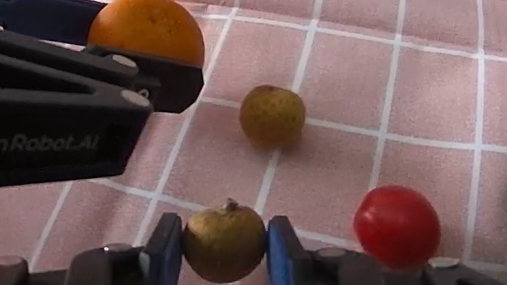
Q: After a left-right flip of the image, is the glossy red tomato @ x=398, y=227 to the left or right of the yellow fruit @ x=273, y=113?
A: left
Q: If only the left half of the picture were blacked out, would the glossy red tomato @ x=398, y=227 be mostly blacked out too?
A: no
